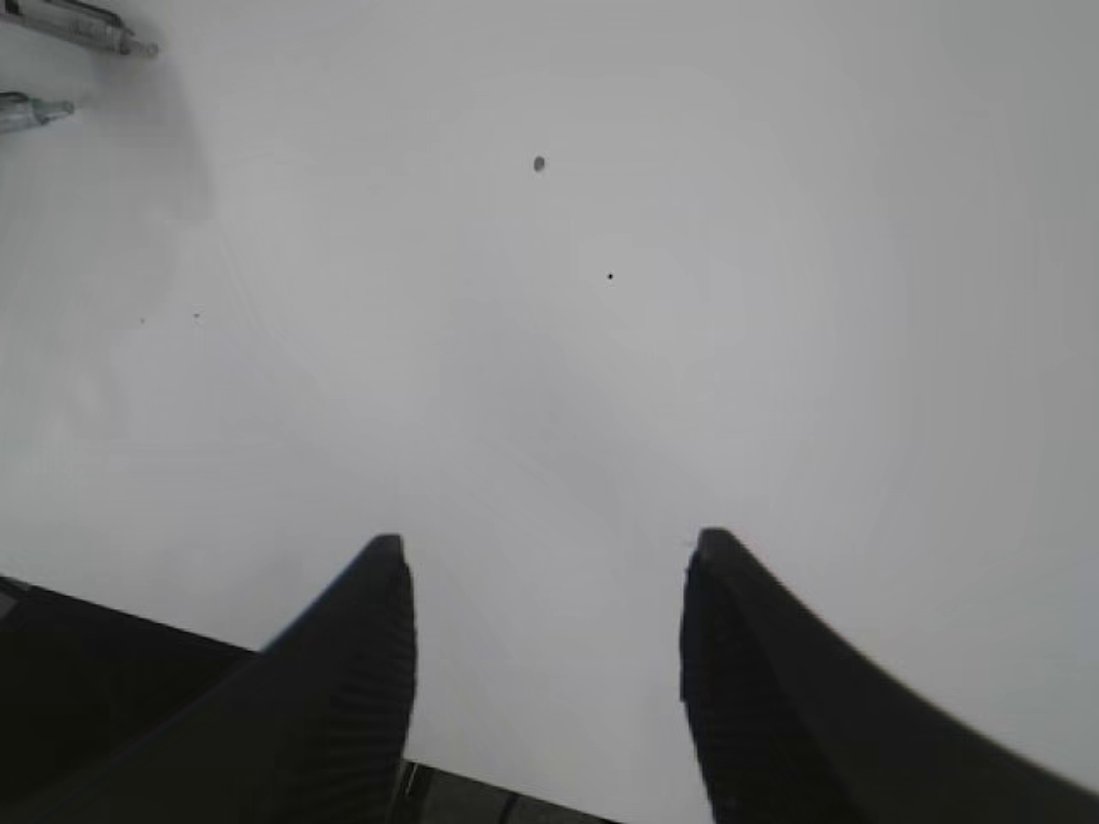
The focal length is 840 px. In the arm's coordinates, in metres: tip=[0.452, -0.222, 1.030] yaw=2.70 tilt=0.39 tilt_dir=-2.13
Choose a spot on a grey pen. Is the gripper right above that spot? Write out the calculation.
Grey pen: at (21, 112)
Spot straight below the gripper: (506, 413)
Error right in the image: about -0.197 m
Error up in the image: about 0.125 m
Image right, in the arm's axes = (cos(yaw), sin(yaw)) = (cos(2.70), sin(2.70)) = (-0.904, 0.427)
Image up, in the arm's axes = (-sin(yaw), cos(yaw)) = (-0.427, -0.904)
Move = error right * image right + error up * image up = -0.197 * (-0.904, 0.427) + 0.125 * (-0.427, -0.904) = (0.125, -0.197) m
Target = tip + move = (0.452, -0.222) + (0.125, -0.197) = (0.577, -0.419) m
Length of the move = sqrt(0.125^2 + (-0.197)^2) = 0.233 m
Lined up (within 0.02 m)? 0.233 >= 0.02, so no
